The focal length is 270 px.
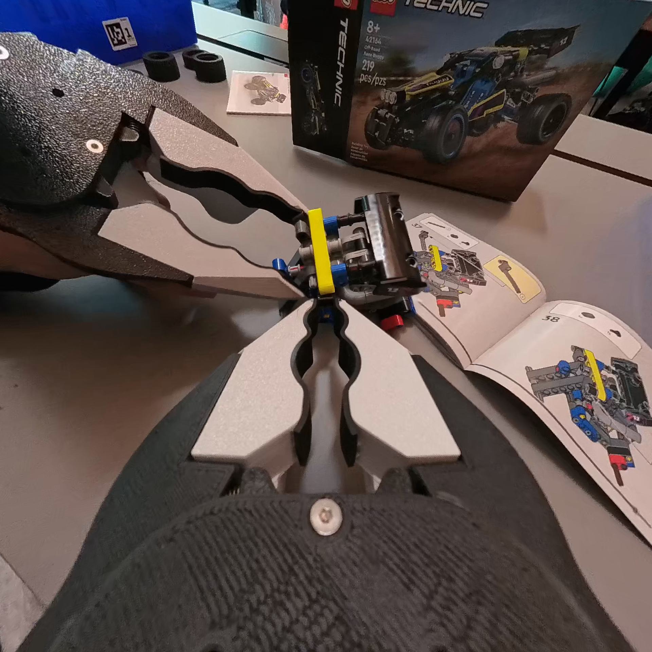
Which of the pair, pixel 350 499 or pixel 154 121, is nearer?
pixel 350 499

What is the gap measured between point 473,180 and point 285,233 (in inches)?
8.05

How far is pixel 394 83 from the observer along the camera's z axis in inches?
9.56

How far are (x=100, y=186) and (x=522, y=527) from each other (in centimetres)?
18.2

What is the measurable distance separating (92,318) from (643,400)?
360 mm

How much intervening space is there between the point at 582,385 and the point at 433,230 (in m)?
0.16

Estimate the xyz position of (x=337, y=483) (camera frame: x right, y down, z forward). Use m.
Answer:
(0.006, 0.084, 0.147)

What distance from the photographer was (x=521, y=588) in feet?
0.14

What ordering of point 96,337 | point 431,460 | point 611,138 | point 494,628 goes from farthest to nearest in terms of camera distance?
point 611,138 → point 96,337 → point 431,460 → point 494,628

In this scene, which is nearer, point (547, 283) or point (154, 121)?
point (154, 121)

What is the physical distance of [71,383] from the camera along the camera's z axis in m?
0.16

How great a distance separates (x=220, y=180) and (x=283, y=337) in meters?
0.11

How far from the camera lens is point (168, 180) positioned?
0.16 meters

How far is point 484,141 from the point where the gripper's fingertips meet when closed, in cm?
23.9

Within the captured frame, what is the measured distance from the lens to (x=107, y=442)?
5.87 inches

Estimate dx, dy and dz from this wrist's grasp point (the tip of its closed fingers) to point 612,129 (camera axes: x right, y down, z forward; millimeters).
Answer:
(428, -279, 257)

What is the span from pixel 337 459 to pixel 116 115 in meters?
0.20

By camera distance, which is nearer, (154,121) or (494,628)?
(494,628)

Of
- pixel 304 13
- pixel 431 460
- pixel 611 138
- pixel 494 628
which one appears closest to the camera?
pixel 494 628

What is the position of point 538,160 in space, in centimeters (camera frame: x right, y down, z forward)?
(19.8, -15.4, 25.4)

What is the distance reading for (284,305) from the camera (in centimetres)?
20.0

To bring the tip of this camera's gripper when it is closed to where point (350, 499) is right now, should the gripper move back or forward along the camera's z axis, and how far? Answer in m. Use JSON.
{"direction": "back", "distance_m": 0.100}

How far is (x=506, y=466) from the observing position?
0.06 meters

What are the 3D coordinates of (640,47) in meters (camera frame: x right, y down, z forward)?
(1.176, -1.043, 1.023)

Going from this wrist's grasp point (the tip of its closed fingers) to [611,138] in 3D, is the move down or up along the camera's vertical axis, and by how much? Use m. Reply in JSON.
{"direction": "up", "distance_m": 0.255}

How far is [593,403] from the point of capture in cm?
16.2

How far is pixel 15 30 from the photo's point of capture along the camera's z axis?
321 millimetres
